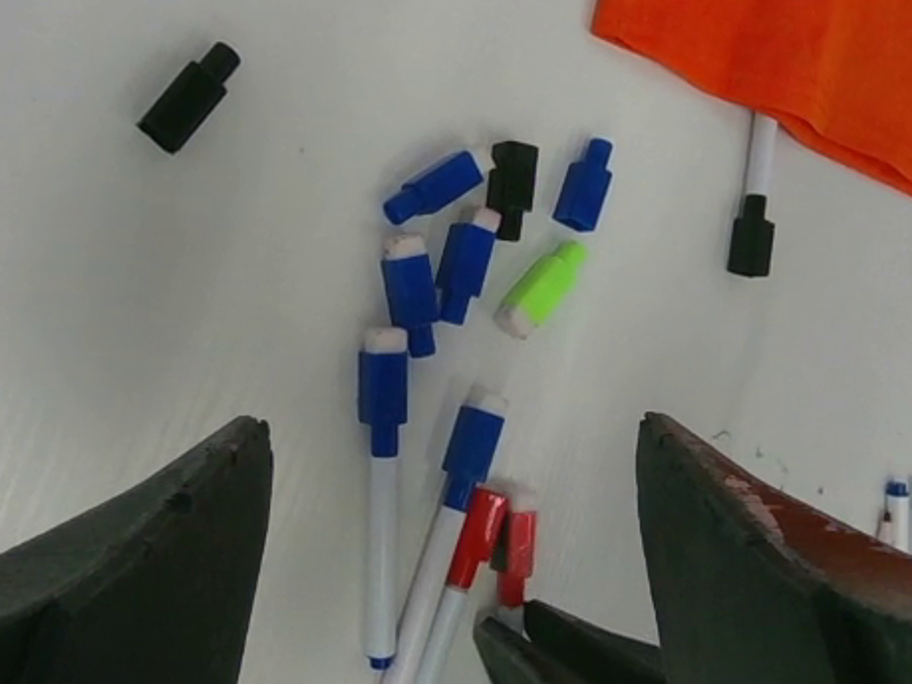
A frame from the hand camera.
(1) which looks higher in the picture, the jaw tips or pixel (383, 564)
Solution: the jaw tips
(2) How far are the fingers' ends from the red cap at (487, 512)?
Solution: 153 mm
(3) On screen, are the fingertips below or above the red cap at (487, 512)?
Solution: above
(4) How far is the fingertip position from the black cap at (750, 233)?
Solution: 245 mm
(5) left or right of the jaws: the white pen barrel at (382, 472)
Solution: left
